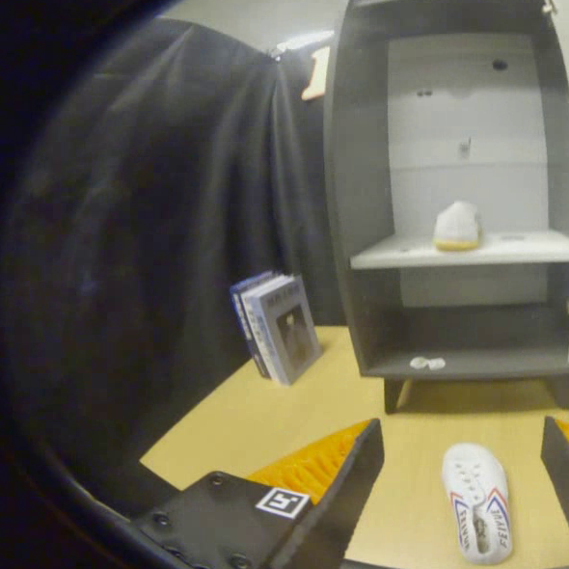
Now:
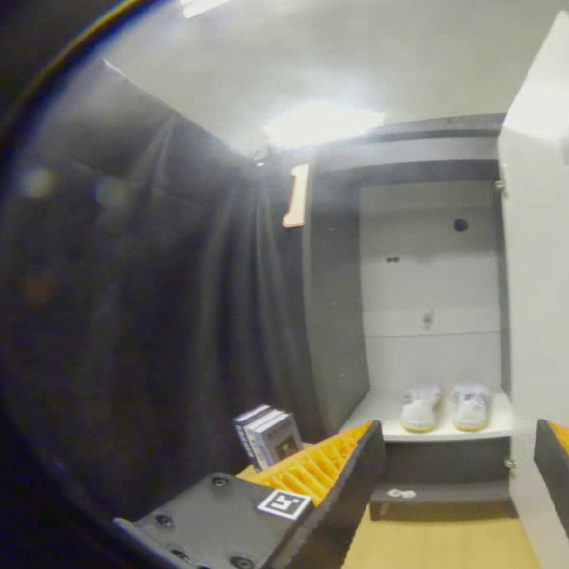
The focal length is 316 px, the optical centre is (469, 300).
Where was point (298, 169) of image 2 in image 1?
[319, 52]
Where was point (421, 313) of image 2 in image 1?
[457, 142]
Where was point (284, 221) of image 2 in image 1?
[304, 94]
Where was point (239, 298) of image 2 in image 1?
[250, 172]
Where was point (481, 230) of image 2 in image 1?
[523, 69]
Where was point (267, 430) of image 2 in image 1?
[269, 294]
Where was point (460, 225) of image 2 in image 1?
[500, 65]
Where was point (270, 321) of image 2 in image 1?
[284, 194]
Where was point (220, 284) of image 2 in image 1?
[230, 159]
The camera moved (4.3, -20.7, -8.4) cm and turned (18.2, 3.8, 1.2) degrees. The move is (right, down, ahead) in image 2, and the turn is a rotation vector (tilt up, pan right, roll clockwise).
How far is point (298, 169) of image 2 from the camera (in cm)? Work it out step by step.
In image 1: (319, 52)
Lens distortion: too large to triangulate
Depth by eye ≈ 105.0 cm
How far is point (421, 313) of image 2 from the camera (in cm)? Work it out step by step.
In image 1: (457, 142)
Lens distortion: too large to triangulate
Depth by eye ≈ 76.4 cm
